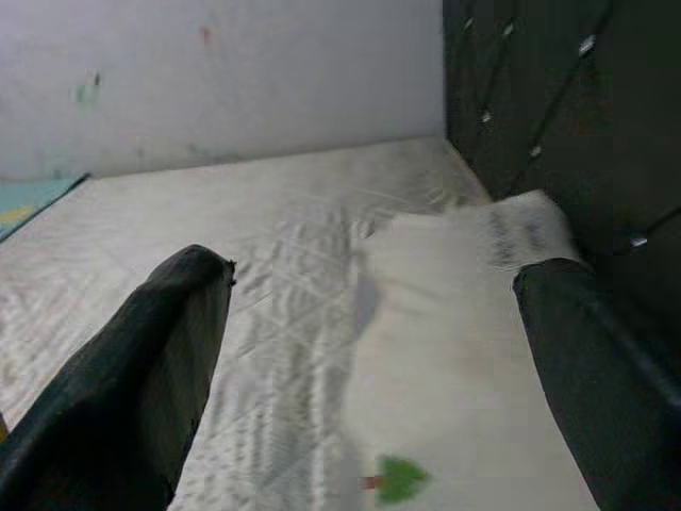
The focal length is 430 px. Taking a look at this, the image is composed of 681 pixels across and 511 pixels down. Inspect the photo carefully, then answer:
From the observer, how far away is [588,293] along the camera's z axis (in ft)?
0.26

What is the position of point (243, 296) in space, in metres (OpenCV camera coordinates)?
(-0.174, 0.077, 0.791)

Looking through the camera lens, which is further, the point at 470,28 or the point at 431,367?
the point at 470,28

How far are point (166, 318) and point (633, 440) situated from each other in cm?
7.4

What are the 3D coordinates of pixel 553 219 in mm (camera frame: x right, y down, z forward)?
(299, -47, 607)

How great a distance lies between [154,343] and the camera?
0.07 meters

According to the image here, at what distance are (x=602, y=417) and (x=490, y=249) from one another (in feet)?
1.53

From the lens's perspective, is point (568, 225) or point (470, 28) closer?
point (568, 225)

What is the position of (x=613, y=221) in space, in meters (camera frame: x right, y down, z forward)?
(0.326, -0.038, 0.517)

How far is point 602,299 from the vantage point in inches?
2.99

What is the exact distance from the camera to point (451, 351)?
1.308ft

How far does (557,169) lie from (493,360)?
1.291 ft

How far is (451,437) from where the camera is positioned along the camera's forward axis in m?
0.34

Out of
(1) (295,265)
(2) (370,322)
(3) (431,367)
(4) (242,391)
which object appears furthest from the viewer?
(1) (295,265)

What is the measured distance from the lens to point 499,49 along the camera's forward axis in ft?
2.66

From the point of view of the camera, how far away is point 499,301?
43.3 cm

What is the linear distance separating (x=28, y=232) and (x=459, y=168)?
3.820 feet

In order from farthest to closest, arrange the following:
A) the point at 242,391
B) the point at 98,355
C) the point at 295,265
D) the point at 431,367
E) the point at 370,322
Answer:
the point at 295,265 → the point at 242,391 → the point at 370,322 → the point at 431,367 → the point at 98,355

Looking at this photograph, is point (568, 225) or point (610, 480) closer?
point (610, 480)

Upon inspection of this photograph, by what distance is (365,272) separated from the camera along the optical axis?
599mm

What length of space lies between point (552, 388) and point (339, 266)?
2.447ft

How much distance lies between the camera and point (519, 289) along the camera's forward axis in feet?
0.35

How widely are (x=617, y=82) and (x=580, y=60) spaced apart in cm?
8.7
